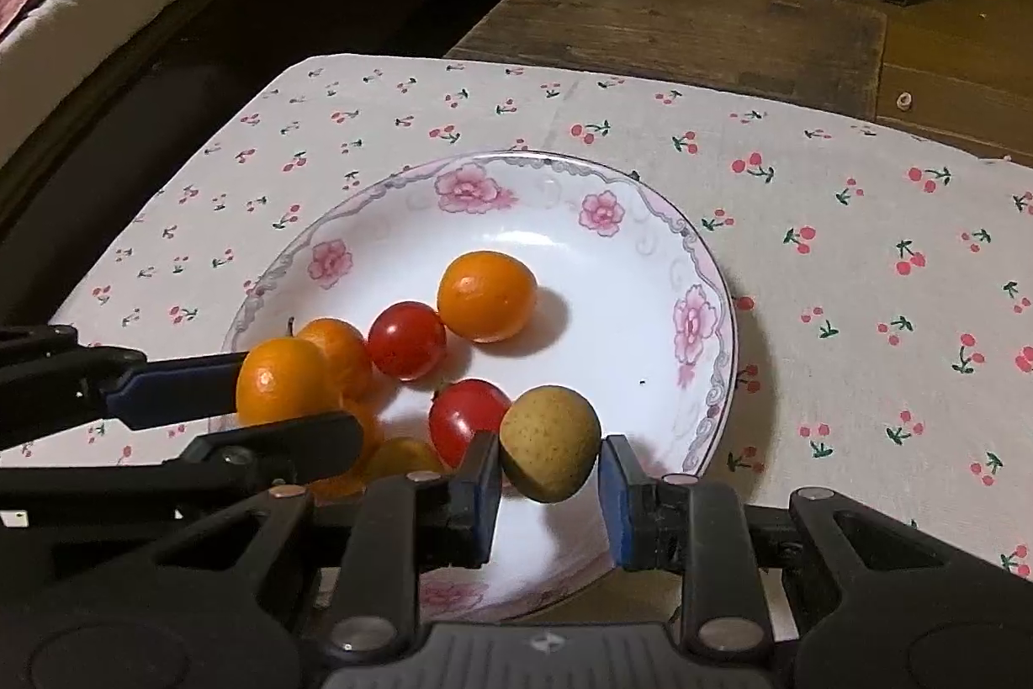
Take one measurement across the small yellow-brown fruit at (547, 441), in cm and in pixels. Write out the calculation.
True span ≈ 2.8 cm
Endpoints: (529, 498), (566, 388)
Span in the image = √((566 - 529)² + (498 - 388)²) = 116 px
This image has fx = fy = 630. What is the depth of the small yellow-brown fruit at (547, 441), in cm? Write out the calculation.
Depth = focal length · true span / span in the image = 630 · 2.8 / 116 = 15.2 cm
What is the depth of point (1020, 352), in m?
0.187
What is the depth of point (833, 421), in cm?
19.5
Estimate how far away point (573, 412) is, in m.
0.147
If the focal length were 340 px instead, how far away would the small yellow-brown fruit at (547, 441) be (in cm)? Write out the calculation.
Depth = focal length · true span / span in the image = 340 · 2.8 / 116 = 8.2 cm
